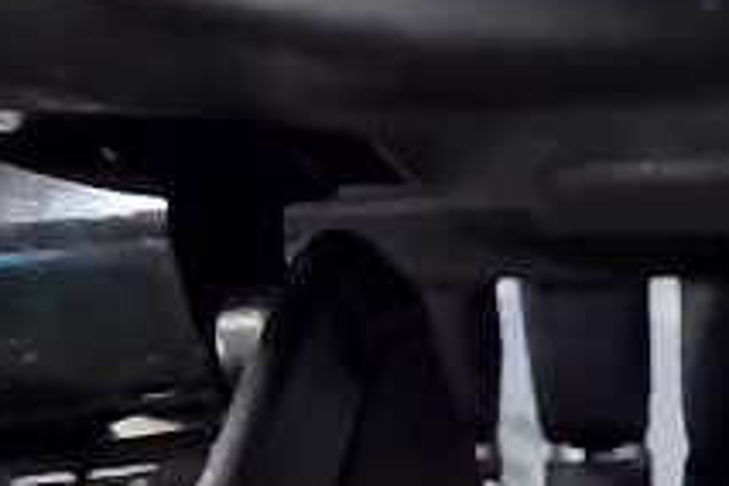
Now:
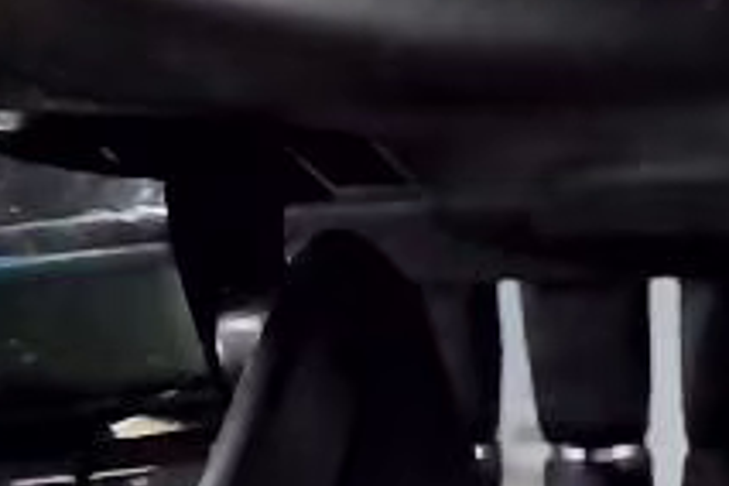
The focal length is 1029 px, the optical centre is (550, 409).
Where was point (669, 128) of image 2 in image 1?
on the gripper
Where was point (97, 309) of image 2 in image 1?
on the gripper
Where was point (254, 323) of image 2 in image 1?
on the gripper
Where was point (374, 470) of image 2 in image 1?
on the gripper
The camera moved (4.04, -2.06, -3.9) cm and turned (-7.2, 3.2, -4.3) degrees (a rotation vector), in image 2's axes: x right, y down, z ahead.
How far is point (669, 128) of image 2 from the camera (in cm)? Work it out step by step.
Match in image 1: it moves with the camera, so can't triangulate
Depth ≈ 5.7 cm
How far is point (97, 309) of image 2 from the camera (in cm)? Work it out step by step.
Match in image 1: it moves with the camera, so can't triangulate
Depth ≈ 6.2 cm
